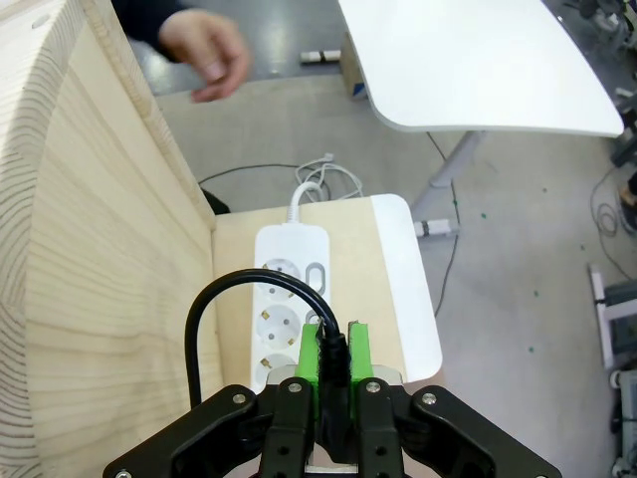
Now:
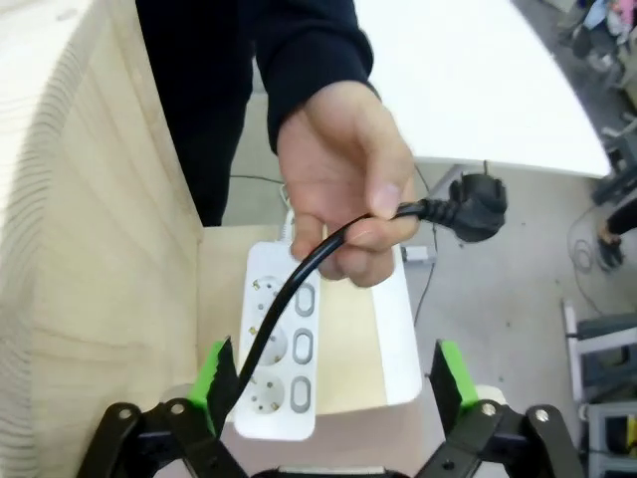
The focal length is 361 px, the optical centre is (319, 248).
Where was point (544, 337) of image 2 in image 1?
[572, 304]
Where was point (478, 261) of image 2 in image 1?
[501, 230]
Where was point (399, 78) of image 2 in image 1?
[403, 50]
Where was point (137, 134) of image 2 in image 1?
[130, 128]
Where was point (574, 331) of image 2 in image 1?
[602, 297]
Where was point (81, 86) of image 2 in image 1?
[61, 87]
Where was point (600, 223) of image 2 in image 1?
[622, 185]
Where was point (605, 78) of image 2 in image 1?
[614, 37]
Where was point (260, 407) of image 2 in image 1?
hidden
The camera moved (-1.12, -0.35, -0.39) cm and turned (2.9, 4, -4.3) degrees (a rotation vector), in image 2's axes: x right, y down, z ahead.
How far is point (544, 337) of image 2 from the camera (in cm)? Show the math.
Match in image 1: (572, 304)
Lens distortion: too large to triangulate
Depth ≈ 141.6 cm
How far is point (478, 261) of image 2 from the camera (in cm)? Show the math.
Match in image 1: (501, 230)
Lens distortion: too large to triangulate
Depth ≈ 148.1 cm
